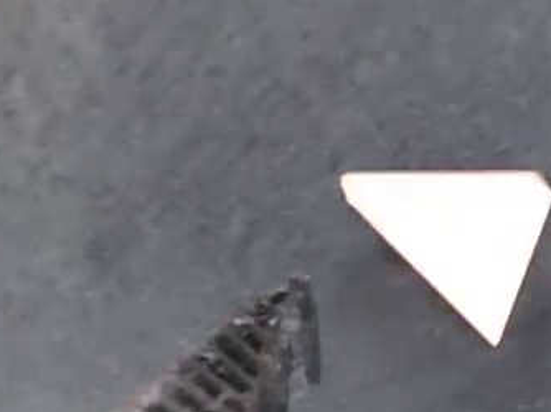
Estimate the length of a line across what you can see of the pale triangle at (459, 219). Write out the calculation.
Real size ≈ 2.5 cm
Opposite edges: (413, 266), (508, 170)
Apparent size = sqrt((508 - 413)^2 + (266 - 170)^2) = 135 px
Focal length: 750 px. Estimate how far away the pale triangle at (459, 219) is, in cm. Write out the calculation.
Depth = focal length * real size / apparent size = 750 * 2.5 / 135 = 13.9 cm
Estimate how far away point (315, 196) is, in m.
0.131
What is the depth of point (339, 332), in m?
0.144
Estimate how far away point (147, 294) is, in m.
0.137
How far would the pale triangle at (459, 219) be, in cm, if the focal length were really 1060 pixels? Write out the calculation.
Depth = focal length * real size / apparent size = 1060 * 2.5 / 135 = 19.6 cm
